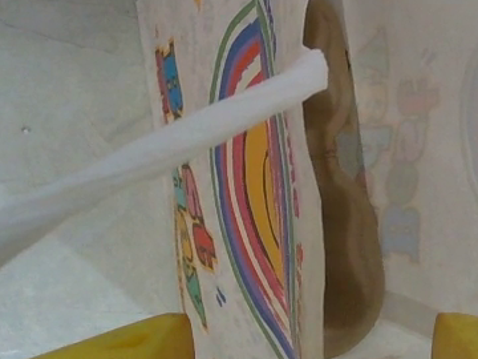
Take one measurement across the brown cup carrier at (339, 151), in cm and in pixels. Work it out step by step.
Physical size ≈ 19.9 cm
Opposite edges: (327, 2), (356, 343)
Size in the image = sqrt((356 - 327)^2 + (343 - 2)^2) = 342 px
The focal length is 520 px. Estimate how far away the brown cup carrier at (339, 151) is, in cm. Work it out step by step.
Depth = focal length * physical size / size in the image = 520 * 19.9 / 342 = 30.3 cm
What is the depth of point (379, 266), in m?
0.306
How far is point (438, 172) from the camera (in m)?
0.263
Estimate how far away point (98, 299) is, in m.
0.294
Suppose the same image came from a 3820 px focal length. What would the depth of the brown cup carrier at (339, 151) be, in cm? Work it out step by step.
Depth = focal length * physical size / size in the image = 3820 * 19.9 / 342 = 222.3 cm
